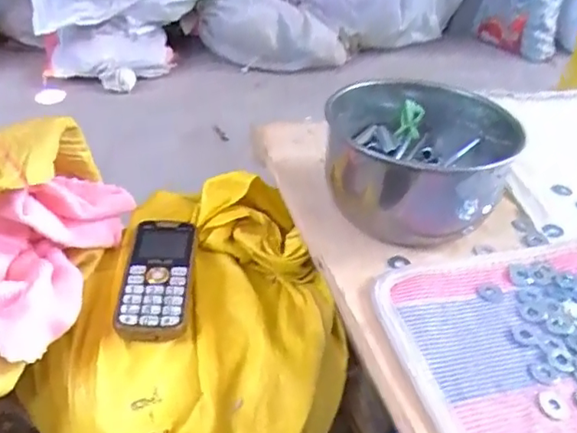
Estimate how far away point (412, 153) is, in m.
0.482
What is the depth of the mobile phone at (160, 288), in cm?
49.7
